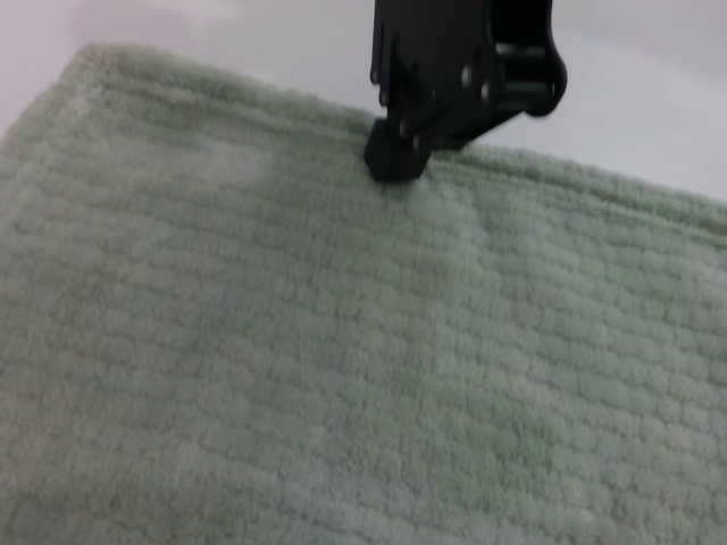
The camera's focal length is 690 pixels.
what is distance of the towel @ (342, 376) to the camera
=> Approximately 0.217 m.
The spot at pixel (424, 298) and the spot at pixel (248, 480): which is further from the camera?
=> The spot at pixel (424, 298).
The spot at pixel (486, 495) and the spot at pixel (222, 239): which one is nearer to the camera?
=> The spot at pixel (486, 495).
Could you estimate how far the spot at pixel (277, 402) is from the camera?
=> Approximately 0.212 m.
How far is the spot at pixel (267, 309) from me, looking through this camera?
=> Approximately 0.228 m.
Determine whether the spot at pixel (411, 51) is located at a distance greater than 0.1 m from the camera. Return a boolean.
=> True
